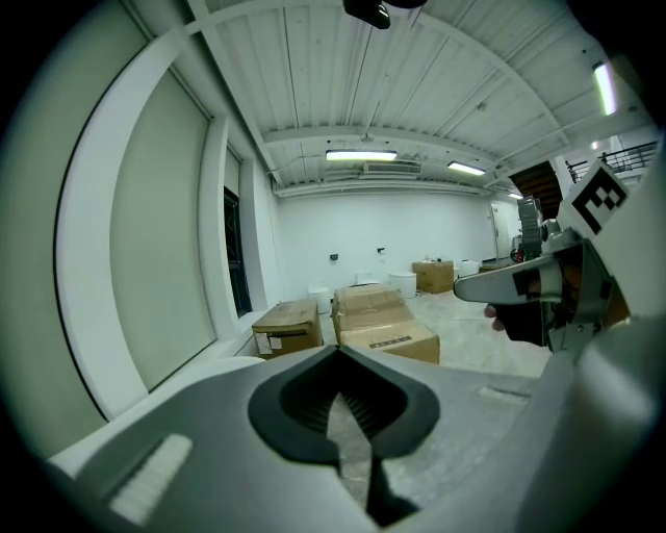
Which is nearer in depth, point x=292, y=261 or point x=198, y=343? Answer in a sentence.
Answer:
Point x=292, y=261 and point x=198, y=343 differ in depth, and the closer of them is point x=198, y=343.
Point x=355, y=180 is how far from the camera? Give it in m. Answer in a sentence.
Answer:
The picture puts point x=355, y=180 at a depth of 2.89 meters.
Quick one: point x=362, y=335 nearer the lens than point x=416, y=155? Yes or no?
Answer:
yes
